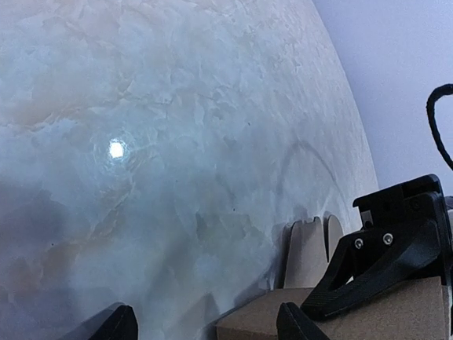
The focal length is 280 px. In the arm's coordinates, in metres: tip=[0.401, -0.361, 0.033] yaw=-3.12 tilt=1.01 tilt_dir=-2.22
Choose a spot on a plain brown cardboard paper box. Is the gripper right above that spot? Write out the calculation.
Plain brown cardboard paper box: at (400, 329)
Going straight down, the gripper lands at: (166, 309)
Gap right in the image ≈ 0.029 m
Gap up in the image ≈ -0.009 m
Image right, in the arm's axes = (cos(yaw), sin(yaw)) = (cos(-3.12), sin(-3.12)) = (-1.000, -0.022)
Image up, in the arm's axes = (-sin(yaw), cos(yaw)) = (0.022, -1.000)
Move = gap right × image right + gap up × image up = 0.029 × (-1.000, -0.022) + (-0.009) × (0.022, -1.000) = (-0.029, 0.008) m
Target = tip + move = (0.401, -0.361) + (-0.029, 0.008) = (0.372, -0.353) m
Length of the move = √((-0.029)² + 0.008²) = 0.030 m
Lined up (within 0.02 m)? 0.030 ≥ 0.02, so no
